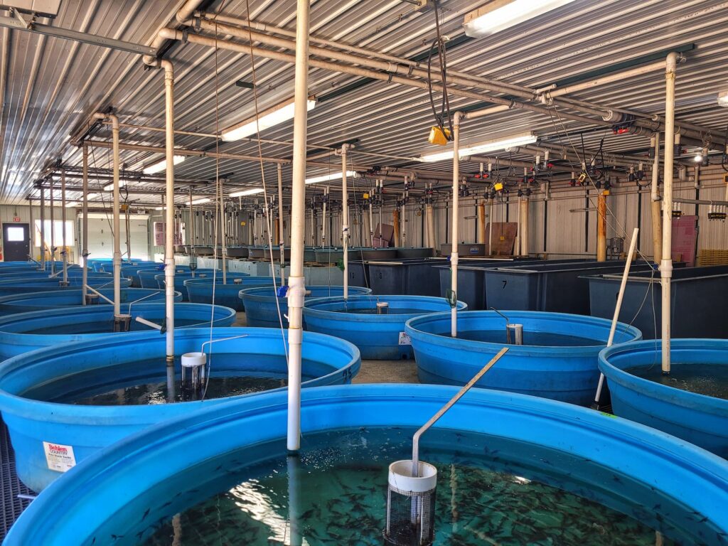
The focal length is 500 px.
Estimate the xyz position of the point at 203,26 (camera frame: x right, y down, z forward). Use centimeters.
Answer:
(-131, -201, 404)

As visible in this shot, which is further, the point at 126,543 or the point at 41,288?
the point at 41,288

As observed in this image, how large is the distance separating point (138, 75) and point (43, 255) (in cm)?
1036

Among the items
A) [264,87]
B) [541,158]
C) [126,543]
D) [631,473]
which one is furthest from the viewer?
[541,158]

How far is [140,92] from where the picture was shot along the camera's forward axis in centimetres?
624

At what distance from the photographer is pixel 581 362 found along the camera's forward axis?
4215mm

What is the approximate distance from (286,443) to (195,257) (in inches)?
654

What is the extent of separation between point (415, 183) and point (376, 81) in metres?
10.6

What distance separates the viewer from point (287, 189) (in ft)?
57.2

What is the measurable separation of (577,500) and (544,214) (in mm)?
15843

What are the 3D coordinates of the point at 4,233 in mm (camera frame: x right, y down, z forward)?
(-16014, -1758, 22109)

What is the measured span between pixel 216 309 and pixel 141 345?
1.68 meters

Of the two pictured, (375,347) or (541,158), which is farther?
(541,158)

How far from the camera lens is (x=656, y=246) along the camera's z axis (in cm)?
763

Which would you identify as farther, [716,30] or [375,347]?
[375,347]

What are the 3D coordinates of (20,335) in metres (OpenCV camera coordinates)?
(-2.91, 0.53, 4.21)

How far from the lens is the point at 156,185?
51.6ft

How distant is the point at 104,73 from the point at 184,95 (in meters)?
1.12

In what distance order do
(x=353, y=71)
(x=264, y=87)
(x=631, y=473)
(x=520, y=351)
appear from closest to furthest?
(x=631, y=473), (x=520, y=351), (x=353, y=71), (x=264, y=87)

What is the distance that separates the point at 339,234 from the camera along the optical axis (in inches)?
955

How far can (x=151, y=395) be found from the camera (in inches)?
145

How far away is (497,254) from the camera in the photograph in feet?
47.8

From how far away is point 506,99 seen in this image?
6328 millimetres
